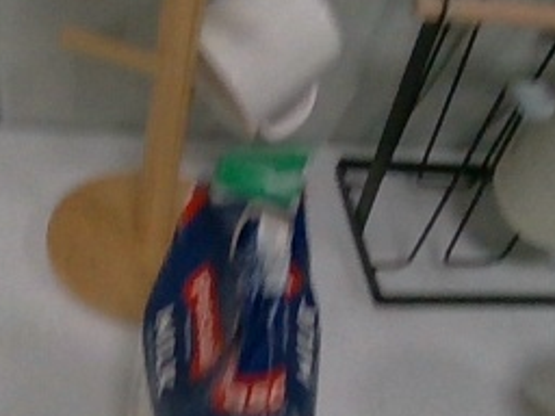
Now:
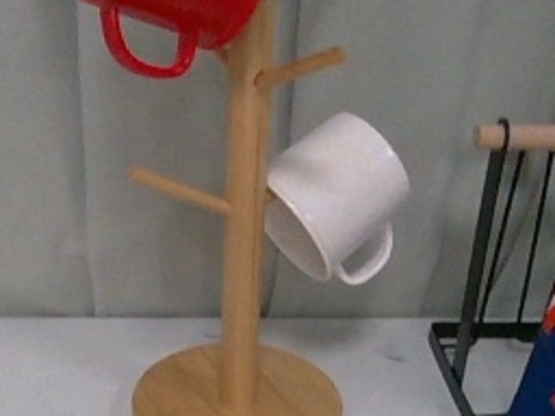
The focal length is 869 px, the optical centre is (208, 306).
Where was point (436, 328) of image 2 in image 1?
[344, 164]
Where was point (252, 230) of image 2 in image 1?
[180, 90]
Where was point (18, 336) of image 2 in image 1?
out of view
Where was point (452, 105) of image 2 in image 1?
out of view
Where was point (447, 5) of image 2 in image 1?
out of view
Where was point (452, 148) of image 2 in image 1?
out of view
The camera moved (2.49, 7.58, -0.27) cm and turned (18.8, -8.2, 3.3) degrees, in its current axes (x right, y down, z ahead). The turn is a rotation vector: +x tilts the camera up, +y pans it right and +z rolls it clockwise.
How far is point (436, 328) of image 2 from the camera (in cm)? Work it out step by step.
Same point in image 1: (344, 164)
Lens distortion: small
With the camera's turn undone = (344, 164) rotated by (-18.8, 8.2, -3.3) degrees = (476, 440)
Parallax in y = 440 − 328 = 112 px
Pixels from centre = 440 − 306 = 134 px
Depth = (focal length × move down − pixels from centre × move ahead) ÷ parallax = (869 × 7.58 − 134 × (-0.27)) ÷ 112 = (6587.02 − (-36.18)) ÷ 112 = 6623.2 ÷ 112 = 59.1 cm
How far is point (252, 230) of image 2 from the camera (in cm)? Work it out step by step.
Same point in image 1: (180, 90)
Lens distortion: small
With the camera's turn undone = (180, 90) rotated by (-18.8, 8.2, -3.3) degrees = (301, 378)
Parallax in y = 378 − 230 = 148 px
Pixels from centre = 378 − 306 = 72 px
Depth = (focal length × move down − pixels from centre × move ahead) ÷ parallax = (869 × 7.58 − 72 × (-0.27)) ÷ 148 = (6587.02 − (-19.44)) ÷ 148 = 6606.46 ÷ 148 = 44.6 cm
